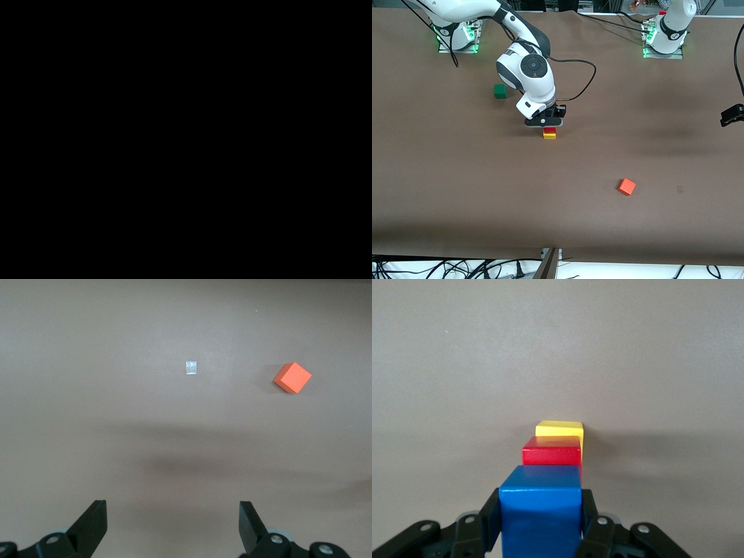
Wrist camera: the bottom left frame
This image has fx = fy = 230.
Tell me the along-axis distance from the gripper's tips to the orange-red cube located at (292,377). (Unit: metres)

roughly 0.335 m

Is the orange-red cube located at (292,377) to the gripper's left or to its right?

right

